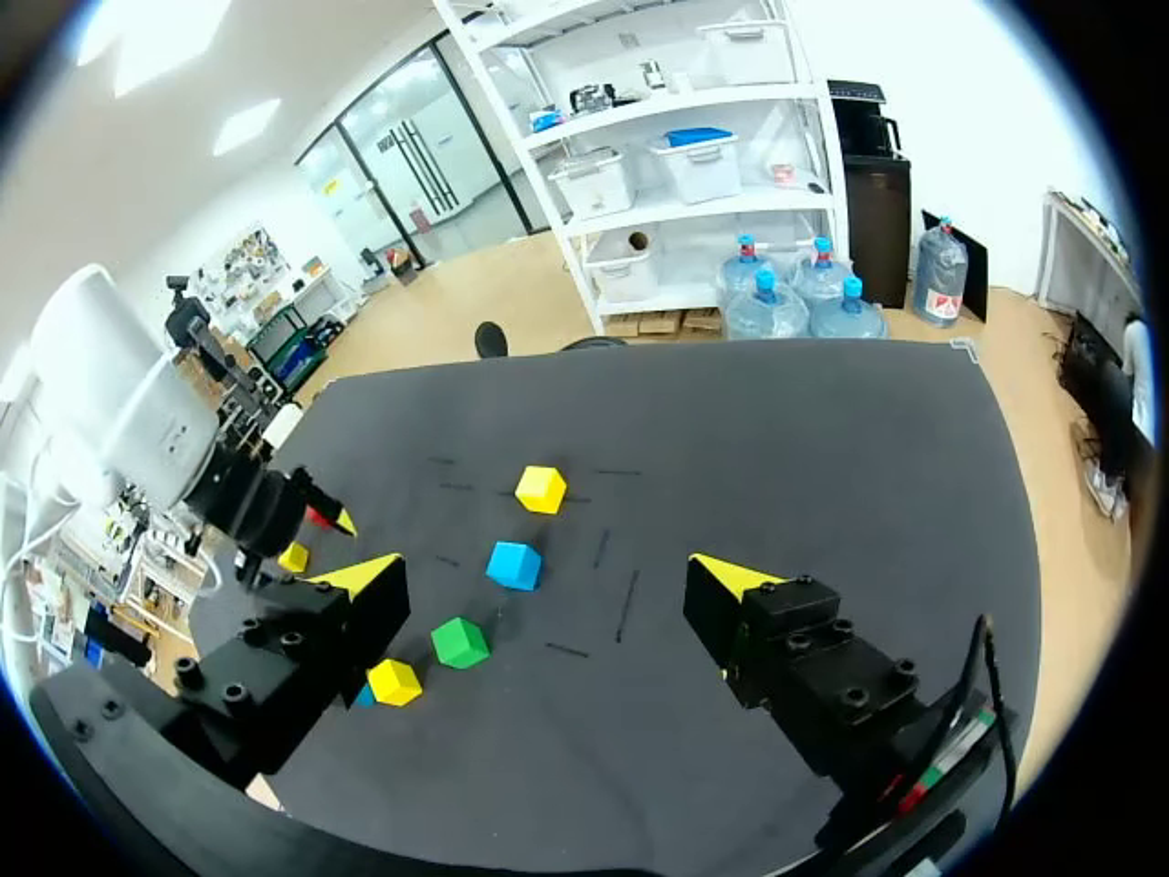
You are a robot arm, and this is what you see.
object width the blue cube at column 514, row 567	3.9 cm
which nearer the yellow cube at column 541, row 488 or the green cube at column 461, row 647	the green cube
the blue cube at column 514, row 567 z distance from camera	28.2 cm
width across the yellow cube at column 541, row 488	3.8 cm
